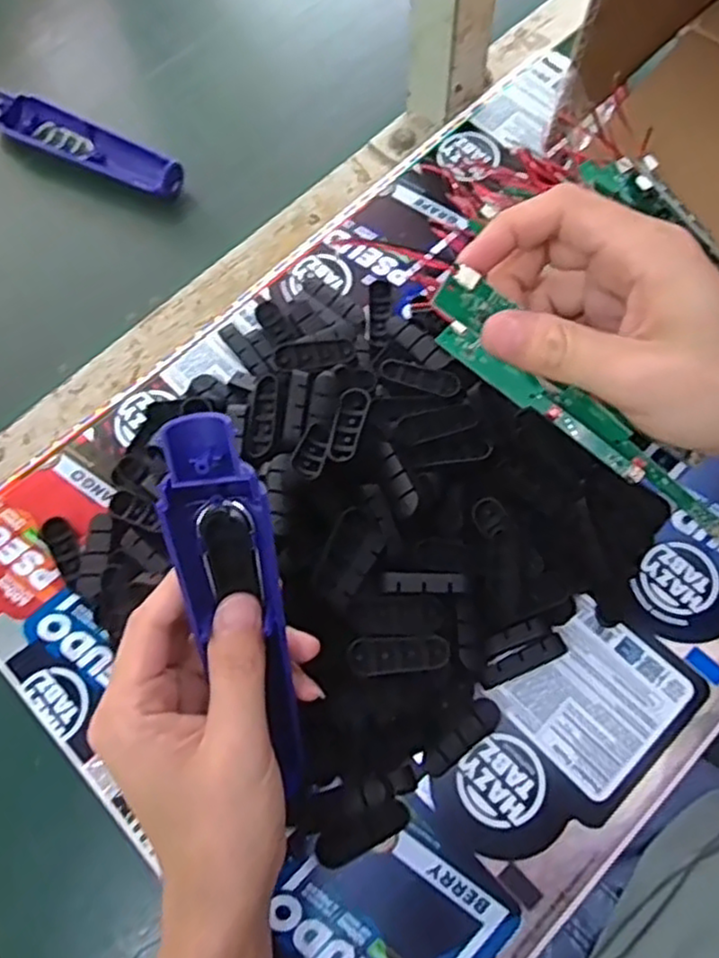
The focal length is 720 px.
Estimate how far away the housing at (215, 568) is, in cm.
28.5
